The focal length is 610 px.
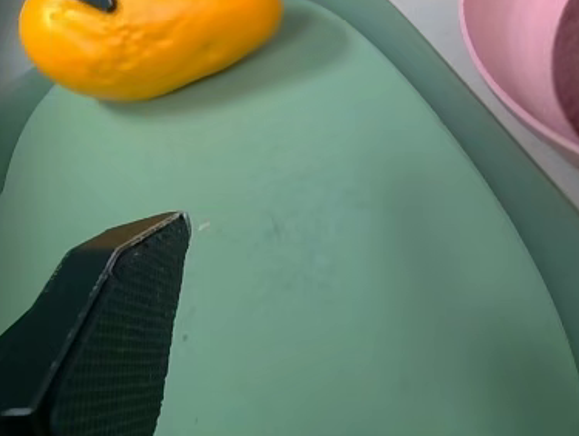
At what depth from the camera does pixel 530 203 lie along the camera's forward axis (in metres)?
0.178

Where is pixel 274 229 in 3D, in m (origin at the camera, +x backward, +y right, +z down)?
(-0.208, -0.005, 0.004)

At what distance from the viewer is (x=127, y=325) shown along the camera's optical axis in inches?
3.03

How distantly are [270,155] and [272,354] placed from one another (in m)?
0.078

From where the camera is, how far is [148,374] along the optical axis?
8.5 cm

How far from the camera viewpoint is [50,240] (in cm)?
23.4

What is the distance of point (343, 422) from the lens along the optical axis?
164 millimetres

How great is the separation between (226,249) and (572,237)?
0.110m

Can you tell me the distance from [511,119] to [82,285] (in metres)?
0.171

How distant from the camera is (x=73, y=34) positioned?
24.3 cm

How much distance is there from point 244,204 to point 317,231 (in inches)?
1.26

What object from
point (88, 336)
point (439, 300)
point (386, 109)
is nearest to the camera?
point (88, 336)

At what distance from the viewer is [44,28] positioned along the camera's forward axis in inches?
9.68

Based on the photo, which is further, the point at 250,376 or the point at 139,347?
the point at 250,376

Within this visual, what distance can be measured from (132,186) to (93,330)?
0.587 ft

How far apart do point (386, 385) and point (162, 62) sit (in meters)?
0.157

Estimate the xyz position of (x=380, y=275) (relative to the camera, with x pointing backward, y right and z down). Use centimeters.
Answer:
(-18.3, 2.8, 1.7)

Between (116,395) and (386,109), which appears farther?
(386,109)

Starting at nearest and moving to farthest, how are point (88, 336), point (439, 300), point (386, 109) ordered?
point (88, 336) → point (439, 300) → point (386, 109)

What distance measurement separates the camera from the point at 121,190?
241 millimetres

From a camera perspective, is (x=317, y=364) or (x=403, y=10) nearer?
(x=317, y=364)

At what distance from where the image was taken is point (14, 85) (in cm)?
30.7

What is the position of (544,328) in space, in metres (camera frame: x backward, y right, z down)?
(-0.156, 0.067, 0.029)
